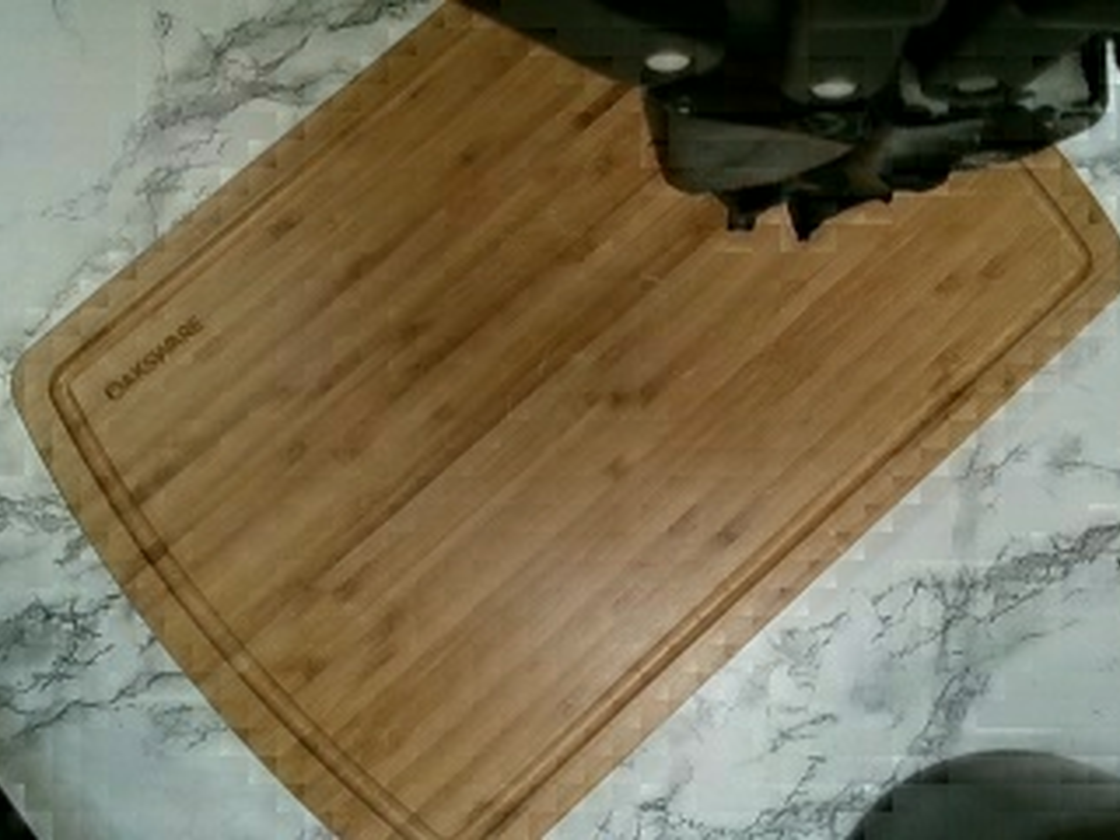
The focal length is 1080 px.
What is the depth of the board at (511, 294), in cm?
47.0
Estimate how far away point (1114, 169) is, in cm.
48.4
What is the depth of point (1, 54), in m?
0.491
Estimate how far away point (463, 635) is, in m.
0.442
